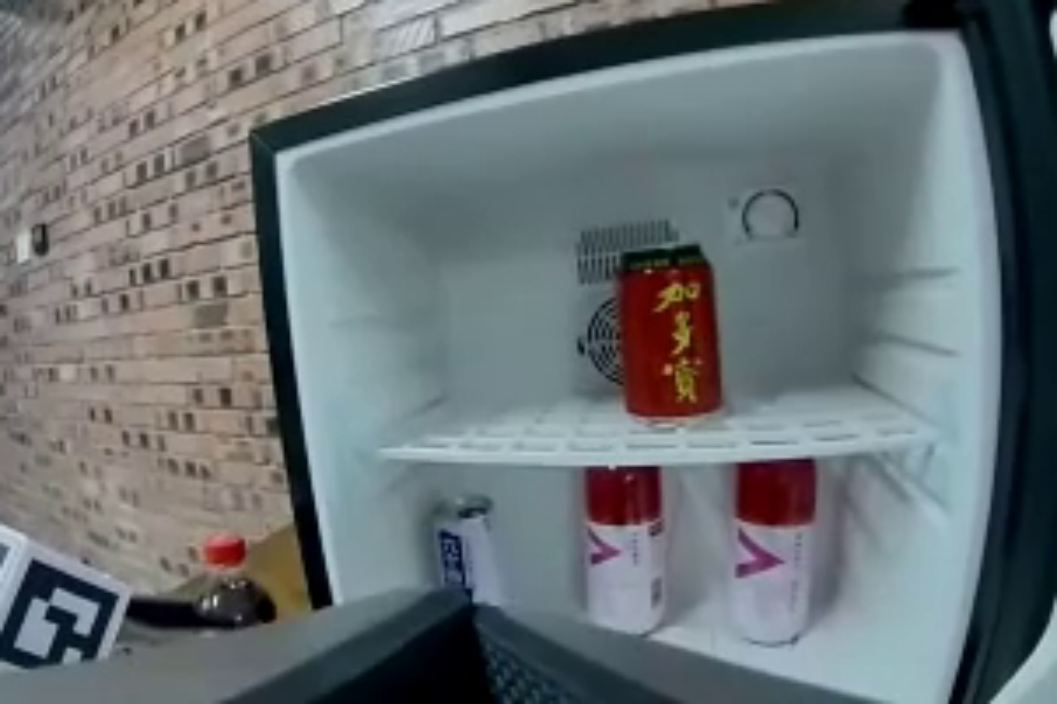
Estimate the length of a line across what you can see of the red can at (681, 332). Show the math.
Physical span: about 6.0 cm
Opposite edges: (621, 336), (715, 330)
Apparent span = sqrt((715 - 621)^2 + (336 - 330)^2) = 94 px
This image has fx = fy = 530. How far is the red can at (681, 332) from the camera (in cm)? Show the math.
Depth = focal length * physical span / apparent span = 530 * 6.0 / 94 = 33.8 cm
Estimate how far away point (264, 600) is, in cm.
34.3
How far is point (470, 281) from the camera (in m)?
0.492
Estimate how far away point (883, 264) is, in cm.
29.2
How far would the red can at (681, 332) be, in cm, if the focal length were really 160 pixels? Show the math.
Depth = focal length * physical span / apparent span = 160 * 6.0 / 94 = 10.2 cm
